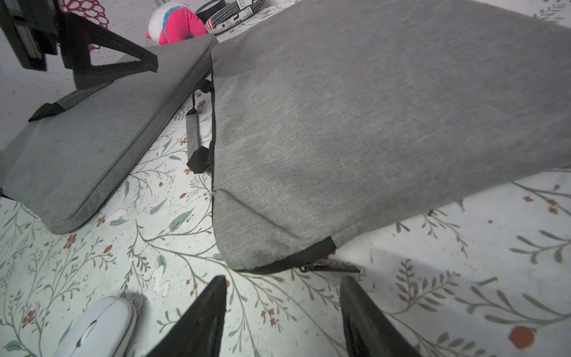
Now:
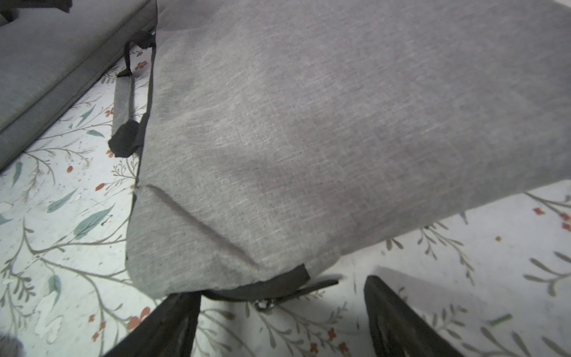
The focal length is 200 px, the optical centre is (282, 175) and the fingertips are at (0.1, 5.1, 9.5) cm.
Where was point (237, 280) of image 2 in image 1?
[286, 250]
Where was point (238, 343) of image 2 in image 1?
[287, 297]
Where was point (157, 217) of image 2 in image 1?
[231, 210]
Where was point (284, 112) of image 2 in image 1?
[313, 134]
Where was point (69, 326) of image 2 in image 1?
[174, 286]
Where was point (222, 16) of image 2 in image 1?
[262, 63]
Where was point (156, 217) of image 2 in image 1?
[231, 210]
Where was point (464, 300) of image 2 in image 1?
[458, 267]
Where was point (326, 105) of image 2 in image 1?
[344, 127]
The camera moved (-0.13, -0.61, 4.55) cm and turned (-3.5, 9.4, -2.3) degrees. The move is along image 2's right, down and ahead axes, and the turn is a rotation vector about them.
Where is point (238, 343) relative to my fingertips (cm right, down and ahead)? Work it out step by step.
In image 1: (287, 297)
Lens distortion: small
Corrected for the turn = (287, 297) rotated by (3.5, -9.4, 2.3) degrees = (250, 281)
Shift in y = 281 - 343 = -62 px
Pixels from centre = 281 - 175 = 106 px
Depth = (focal length × move down - pixels from centre × move ahead) / shift = (200 × (-0.61) - 106 × 4.55) / (-62) = (-122 - 482.3) / (-62) = -604.3 / (-62) = 9.7 cm
Right of the camera ≈ -2.1 cm
Down from the camera ≈ 7.6 cm
From the fingertips = (right, down, depth) - fingertips = (-2.1, 7.6, 9.7) - (0.1, 5.1, 9.5) = (-2.2, 2.5, 0.2) cm
Would closing now pinch that exact spot? no
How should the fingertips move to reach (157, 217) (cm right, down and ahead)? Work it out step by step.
In image 1: (231, 210)
Lens distortion: small
Corrected for the turn = (231, 210) rotated by (3.5, -9.4, 2.3) degrees = (194, 196)
Shift in x = 194 - 157 = 37 px
Pixels from centre = 194 - 282 = -88 px
Depth = (focal length × move right - pixels from centre × move ahead) / shift = (200 × (-0.13) - (-88) × 4.55) / 37 = (-26 - (-400.4)) / 37 = 374.4 / 37 = 10.1 cm
Right of the camera = (x - centre x) × depth / focal length = (157 - 282) × 10.1 / 200 = -6.3 cm
Down from the camera = (y - centre y) × depth / focal length = (217 - 175) × 10.1 / 200 = 2.1 cm
From the fingertips = (right, down, depth) - fingertips = (-6.3, 2.1, 10.1) - (0.1, 5.1, 9.5) = (-6.4, -3.0, 0.6) cm
Would closing now pinch that exact spot? no
